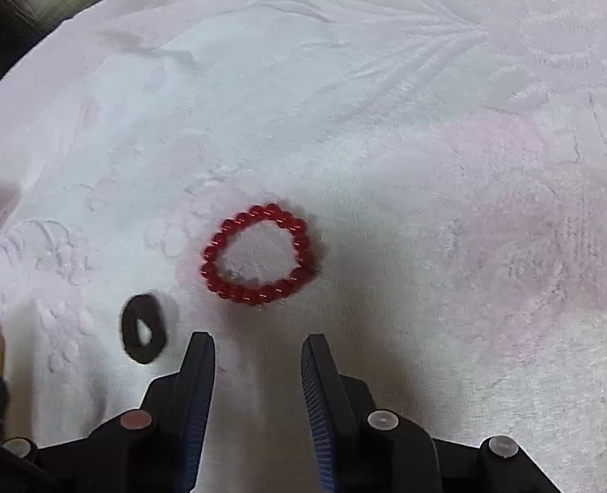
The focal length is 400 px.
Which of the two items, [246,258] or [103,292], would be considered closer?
[246,258]

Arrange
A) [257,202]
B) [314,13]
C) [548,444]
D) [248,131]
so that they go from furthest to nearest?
1. [314,13]
2. [248,131]
3. [257,202]
4. [548,444]

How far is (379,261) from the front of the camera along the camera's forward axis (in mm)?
186

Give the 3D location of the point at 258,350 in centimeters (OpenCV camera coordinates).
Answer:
(-2.2, 5.2, 19.5)

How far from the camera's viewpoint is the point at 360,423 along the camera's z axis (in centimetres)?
8.3

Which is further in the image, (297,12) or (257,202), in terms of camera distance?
(297,12)

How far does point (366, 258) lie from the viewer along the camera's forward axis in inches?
7.45

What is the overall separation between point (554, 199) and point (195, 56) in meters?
0.331

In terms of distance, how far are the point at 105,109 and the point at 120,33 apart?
112mm

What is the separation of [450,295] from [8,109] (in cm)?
62.3

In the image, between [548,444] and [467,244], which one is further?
[467,244]

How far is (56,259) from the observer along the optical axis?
308mm

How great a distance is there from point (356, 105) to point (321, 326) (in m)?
0.129

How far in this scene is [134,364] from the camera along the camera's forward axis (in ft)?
0.758

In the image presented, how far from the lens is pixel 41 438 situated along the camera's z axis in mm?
235

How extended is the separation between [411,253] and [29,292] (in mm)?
333

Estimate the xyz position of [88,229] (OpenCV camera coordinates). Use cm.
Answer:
(-18.1, -1.4, 30.6)

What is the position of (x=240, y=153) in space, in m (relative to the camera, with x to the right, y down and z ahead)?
(-0.040, -0.060, 0.254)

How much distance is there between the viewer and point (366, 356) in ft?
0.562

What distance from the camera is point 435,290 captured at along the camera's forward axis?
0.169 m

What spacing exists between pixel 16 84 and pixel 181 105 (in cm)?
39.3

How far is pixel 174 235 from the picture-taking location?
250 millimetres

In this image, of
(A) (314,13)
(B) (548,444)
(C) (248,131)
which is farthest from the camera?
(A) (314,13)
